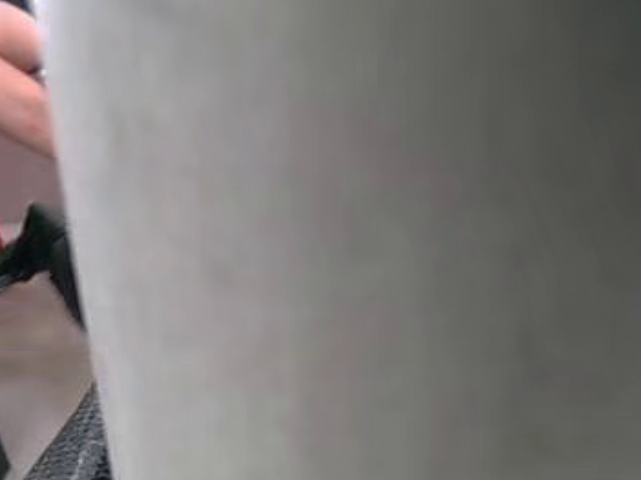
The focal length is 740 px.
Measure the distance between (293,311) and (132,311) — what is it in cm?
1.4

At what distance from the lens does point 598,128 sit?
4.3cm

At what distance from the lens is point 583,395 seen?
5.1 cm

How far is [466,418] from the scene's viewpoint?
0.052 meters

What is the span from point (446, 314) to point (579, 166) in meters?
0.012

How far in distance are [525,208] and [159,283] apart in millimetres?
25

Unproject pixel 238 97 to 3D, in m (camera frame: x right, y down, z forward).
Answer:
(-0.005, -0.009, 0.045)

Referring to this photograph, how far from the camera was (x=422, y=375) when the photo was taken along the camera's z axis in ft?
0.166

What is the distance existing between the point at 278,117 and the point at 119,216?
1.5 cm

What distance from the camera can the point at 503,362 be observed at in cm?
5.0

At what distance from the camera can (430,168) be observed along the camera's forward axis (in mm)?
45

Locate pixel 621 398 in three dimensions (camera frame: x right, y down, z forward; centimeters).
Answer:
(2.0, 1.1, 5.1)

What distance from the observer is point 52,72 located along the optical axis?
53 mm

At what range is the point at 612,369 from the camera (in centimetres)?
5.0

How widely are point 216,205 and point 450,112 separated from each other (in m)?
0.016

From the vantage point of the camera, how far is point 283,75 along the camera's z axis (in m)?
0.044

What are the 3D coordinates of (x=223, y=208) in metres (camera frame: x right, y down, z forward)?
(-0.006, -0.002, 0.048)
